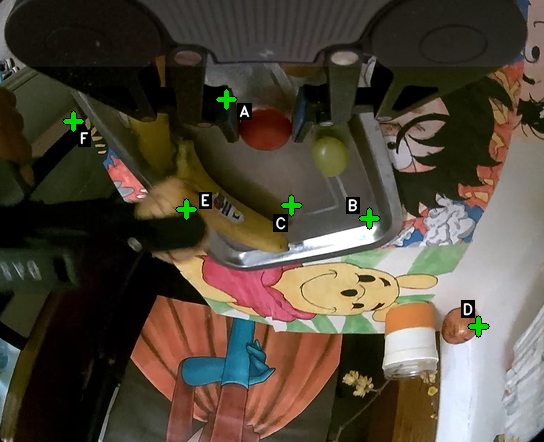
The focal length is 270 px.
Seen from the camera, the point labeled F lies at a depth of 22.7 inches.
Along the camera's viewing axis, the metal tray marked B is 9.2 inches out.
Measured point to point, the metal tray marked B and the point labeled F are 31.4 inches apart.
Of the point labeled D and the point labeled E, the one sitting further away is the point labeled D.
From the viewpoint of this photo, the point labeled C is 9.4 inches away.
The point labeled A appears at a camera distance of 4.1 inches.
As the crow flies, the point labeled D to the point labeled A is 20.0 inches.
